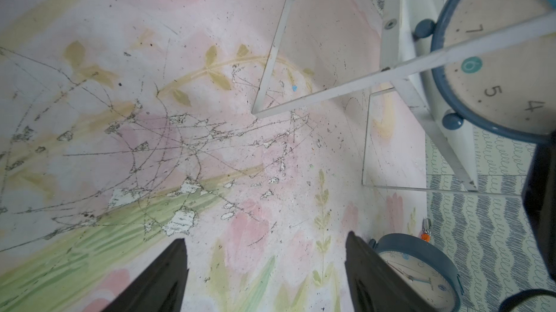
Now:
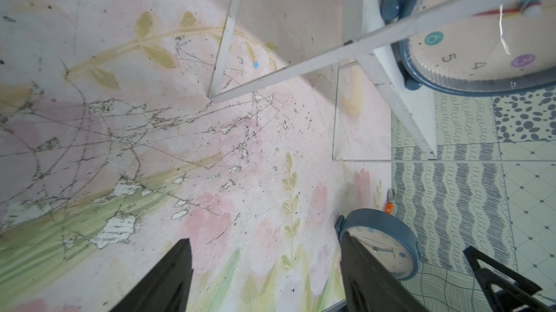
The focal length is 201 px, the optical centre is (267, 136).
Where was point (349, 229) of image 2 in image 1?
[381, 254]
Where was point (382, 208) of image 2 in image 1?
[417, 237]
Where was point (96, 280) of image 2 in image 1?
hidden
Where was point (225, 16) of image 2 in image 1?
[270, 46]
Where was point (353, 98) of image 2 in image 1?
[385, 121]
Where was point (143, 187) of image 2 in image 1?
[201, 188]
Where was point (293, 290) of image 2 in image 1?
[323, 309]
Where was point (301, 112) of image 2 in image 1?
[334, 132]
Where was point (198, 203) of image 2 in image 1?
[243, 208]
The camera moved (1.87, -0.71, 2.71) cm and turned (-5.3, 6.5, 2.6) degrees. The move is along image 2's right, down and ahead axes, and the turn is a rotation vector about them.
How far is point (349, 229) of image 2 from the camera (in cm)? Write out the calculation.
In image 1: (381, 254)
Lens distortion: small, but non-square pixels can throw off triangulation
Estimated depth ≈ 36.6 cm
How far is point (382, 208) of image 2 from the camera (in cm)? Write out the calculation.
In image 1: (417, 237)
Lens distortion: small, but non-square pixels can throw off triangulation
Estimated depth ≈ 60.2 cm
